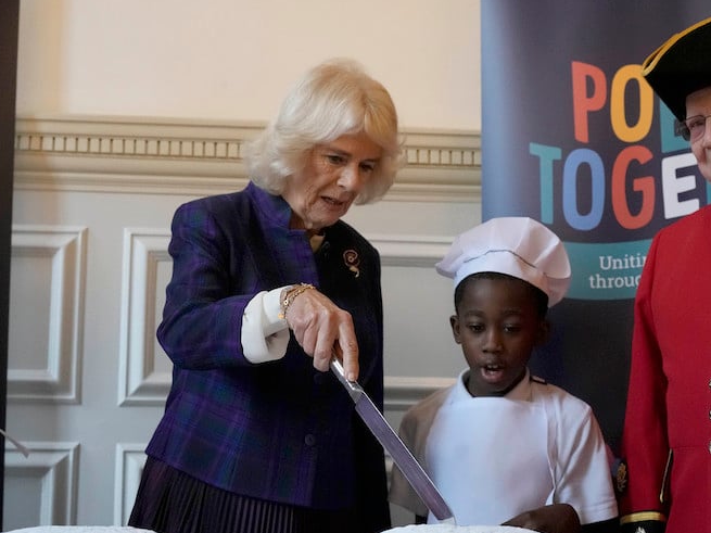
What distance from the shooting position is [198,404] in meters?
2.33

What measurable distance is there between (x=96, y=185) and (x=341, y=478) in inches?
56.5

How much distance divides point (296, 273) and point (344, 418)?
1.01ft

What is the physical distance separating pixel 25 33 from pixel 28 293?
776 mm

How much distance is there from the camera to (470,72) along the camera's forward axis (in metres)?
3.69

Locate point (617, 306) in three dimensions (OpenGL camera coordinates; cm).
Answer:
(68, -11, -321)

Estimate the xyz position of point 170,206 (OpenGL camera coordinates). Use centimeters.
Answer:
(-53, 17, -344)

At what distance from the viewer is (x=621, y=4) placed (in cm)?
336

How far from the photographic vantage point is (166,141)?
3.42 metres

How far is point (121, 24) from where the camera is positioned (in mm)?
3532

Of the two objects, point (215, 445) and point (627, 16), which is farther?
point (627, 16)

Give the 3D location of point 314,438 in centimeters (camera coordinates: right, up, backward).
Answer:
(-8, -33, -231)

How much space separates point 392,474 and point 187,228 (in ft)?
2.63

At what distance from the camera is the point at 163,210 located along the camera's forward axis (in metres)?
3.43

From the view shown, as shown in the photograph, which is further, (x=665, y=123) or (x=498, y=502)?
(x=665, y=123)

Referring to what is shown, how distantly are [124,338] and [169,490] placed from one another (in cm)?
111

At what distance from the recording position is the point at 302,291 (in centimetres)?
203

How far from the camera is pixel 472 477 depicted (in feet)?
8.42

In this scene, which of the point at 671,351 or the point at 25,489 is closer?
the point at 671,351

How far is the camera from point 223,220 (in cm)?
240

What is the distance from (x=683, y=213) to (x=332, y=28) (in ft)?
3.80
